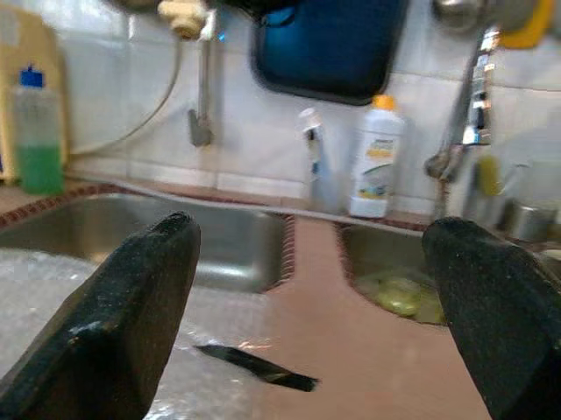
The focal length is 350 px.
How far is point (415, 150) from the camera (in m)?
0.699
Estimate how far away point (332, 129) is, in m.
0.701
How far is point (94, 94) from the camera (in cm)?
70.5
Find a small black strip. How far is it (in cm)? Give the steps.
Pixel: (255, 368)
Endpoints: (200, 344), (313, 389)
Size in the image = sqrt((313 - 200)^2 + (389 - 344)^2) = 122 px
Real size ≈ 9.1 cm
Distance = focal length * real size / size in the image = 350 * 9.1 / 122 = 26.1 cm
